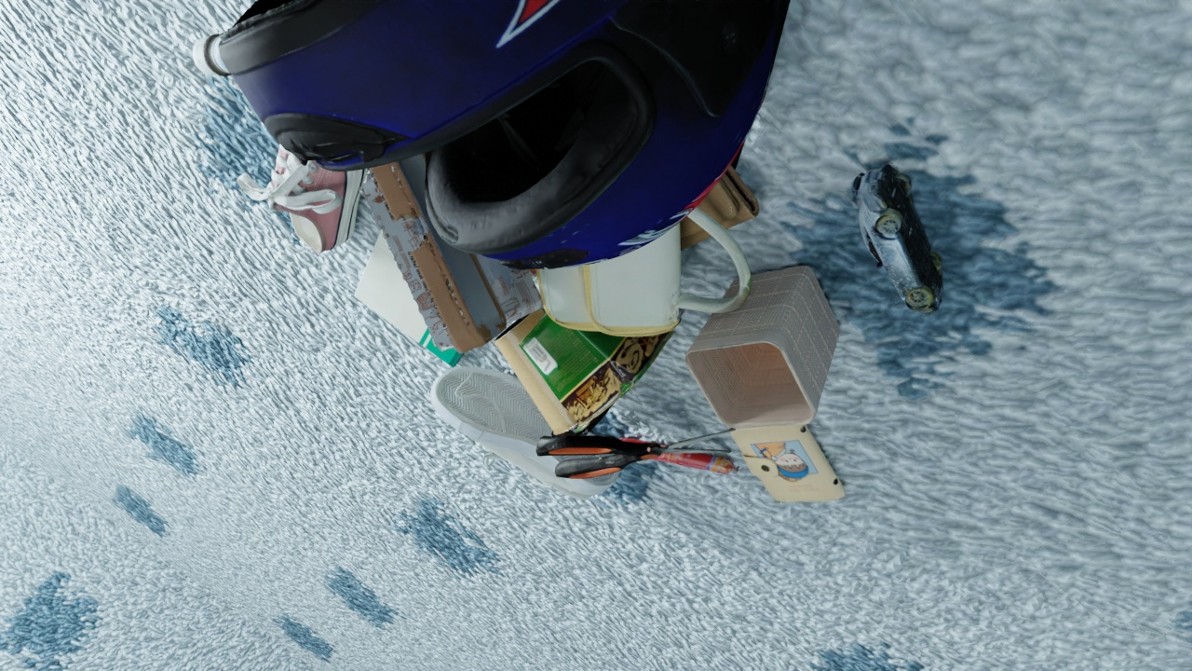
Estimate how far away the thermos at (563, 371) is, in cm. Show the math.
Edge pixels: (527, 315), (598, 421)
Actual size across the view ≈ 13.5 cm
Apparent size = √((598 - 527)² + (421 - 315)²) = 128 px
Focal length ≈ 850 px
Distance = focal length × actual size / apparent size = 850 × 13.5 / 128 = 89.6 cm
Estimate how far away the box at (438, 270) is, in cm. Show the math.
Edge pixels: (404, 160), (493, 339)
Actual size across the view ≈ 16.1 cm
Apparent size = √((493 - 404)² + (339 - 160)²) = 200 px
Distance = focal length × actual size / apparent size = 850 × 16.1 / 200 = 68.4 cm
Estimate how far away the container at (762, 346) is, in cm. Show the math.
Edge pixels: (763, 271), (762, 426)
Actual size across the view ≈ 13.1 cm
Apparent size = √((763 - 762)² + (426 - 271)²) = 155 px
Distance = focal length × actual size / apparent size = 850 × 13.1 / 155 = 71.8 cm
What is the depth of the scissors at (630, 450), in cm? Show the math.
Edge pixels: (539, 456), (729, 456)
Actual size across the view ≈ 19.8 cm
Apparent size = 729 - 539 = 190 px
Distance = focal length × actual size / apparent size = 850 × 19.8 / 190 = 88.6 cm
